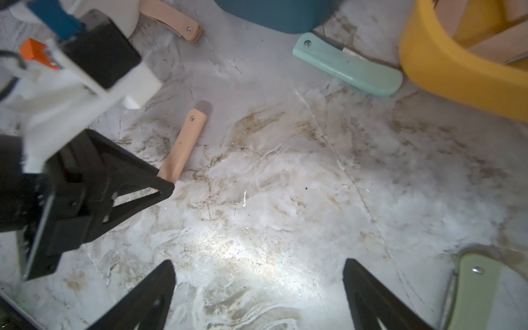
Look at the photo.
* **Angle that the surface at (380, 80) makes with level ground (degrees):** 1
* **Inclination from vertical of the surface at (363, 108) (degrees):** 90
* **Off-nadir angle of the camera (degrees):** 16
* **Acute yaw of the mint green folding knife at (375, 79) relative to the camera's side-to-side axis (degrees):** 31
